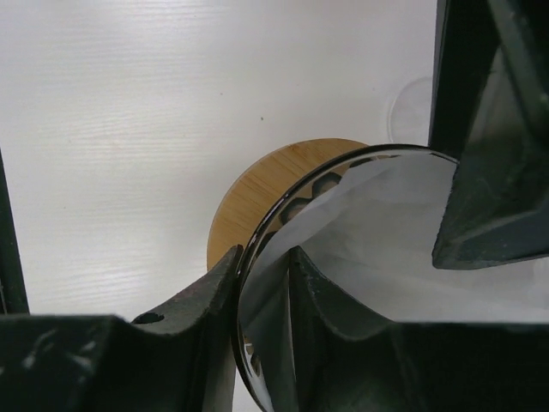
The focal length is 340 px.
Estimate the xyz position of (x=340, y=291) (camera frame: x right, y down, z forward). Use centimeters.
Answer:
(1.9, 2.3, 9.5)

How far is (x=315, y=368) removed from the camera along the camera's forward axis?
69 mm

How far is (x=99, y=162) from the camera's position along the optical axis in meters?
0.275

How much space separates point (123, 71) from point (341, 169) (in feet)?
0.759

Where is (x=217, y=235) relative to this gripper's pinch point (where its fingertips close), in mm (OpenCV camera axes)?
(-23, -7, 11)

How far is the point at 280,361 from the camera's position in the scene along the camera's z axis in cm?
13.0

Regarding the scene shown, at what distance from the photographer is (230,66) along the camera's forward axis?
0.922 feet

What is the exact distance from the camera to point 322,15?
287mm

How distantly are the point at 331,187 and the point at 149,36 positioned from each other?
0.232 m

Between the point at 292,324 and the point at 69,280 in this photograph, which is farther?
the point at 69,280

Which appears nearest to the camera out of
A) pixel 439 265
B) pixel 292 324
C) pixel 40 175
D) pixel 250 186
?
pixel 439 265

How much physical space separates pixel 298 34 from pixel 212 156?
0.420 feet

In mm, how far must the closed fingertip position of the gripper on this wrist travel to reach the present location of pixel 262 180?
35

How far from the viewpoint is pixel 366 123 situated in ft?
1.008

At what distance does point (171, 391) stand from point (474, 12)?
0.107m

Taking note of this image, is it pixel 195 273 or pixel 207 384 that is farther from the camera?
pixel 195 273

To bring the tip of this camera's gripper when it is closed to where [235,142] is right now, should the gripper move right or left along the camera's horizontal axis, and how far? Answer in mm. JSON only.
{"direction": "left", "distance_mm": 30}

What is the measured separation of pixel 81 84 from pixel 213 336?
0.271 metres

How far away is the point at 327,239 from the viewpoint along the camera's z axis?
13.8cm

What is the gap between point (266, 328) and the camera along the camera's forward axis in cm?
12.8

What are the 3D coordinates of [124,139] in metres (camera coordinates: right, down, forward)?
(-0.123, -0.057, 0.276)

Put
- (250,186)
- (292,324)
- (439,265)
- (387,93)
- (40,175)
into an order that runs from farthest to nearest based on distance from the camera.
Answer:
(387,93) > (40,175) > (250,186) > (292,324) > (439,265)

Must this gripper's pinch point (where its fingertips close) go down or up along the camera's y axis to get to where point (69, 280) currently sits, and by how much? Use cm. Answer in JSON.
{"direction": "down", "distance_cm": 4.1}

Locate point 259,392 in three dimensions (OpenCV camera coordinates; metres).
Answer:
(-0.005, 0.064, 0.117)

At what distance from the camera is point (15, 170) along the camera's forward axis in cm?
26.6

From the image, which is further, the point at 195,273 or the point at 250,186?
the point at 195,273

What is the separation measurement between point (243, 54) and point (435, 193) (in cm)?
21.4
